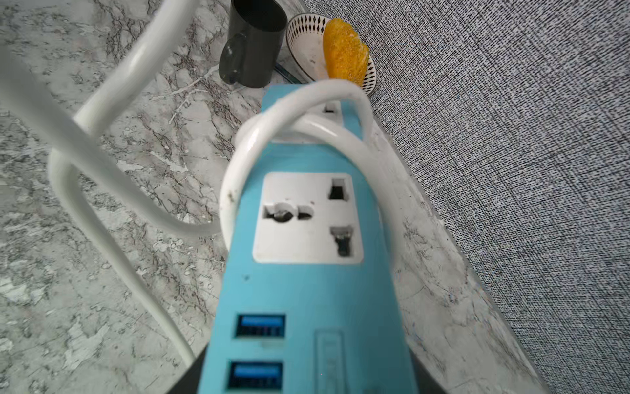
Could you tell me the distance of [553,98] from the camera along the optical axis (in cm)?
29.6

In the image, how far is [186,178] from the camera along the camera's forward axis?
0.958 feet

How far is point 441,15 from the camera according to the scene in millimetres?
361

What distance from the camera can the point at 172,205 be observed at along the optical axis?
273mm

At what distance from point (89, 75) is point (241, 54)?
0.654 ft

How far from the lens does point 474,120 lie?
365 millimetres

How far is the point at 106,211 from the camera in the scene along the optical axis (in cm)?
24.3

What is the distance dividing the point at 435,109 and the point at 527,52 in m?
0.13

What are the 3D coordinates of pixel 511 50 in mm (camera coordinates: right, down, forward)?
(291, -187, 312)

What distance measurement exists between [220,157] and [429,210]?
41.7 centimetres

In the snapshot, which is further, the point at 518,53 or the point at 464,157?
the point at 464,157

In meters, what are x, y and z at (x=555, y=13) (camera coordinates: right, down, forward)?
(0.311, -0.208, 0.275)

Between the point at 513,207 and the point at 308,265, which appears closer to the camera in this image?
the point at 308,265

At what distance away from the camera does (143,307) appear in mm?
226

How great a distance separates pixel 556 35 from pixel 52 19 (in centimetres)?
66.4

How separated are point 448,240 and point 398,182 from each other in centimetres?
15.1

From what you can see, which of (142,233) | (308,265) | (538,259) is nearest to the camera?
(308,265)

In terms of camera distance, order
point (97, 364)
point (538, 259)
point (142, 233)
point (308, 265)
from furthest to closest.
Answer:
point (538, 259), point (142, 233), point (97, 364), point (308, 265)

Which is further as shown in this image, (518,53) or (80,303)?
(518,53)

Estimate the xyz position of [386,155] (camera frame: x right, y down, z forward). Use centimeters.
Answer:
(17.0, -7.2, 47.2)

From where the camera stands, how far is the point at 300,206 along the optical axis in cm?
7.2

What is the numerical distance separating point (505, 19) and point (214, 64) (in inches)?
17.64

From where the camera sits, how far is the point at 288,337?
5.4 cm
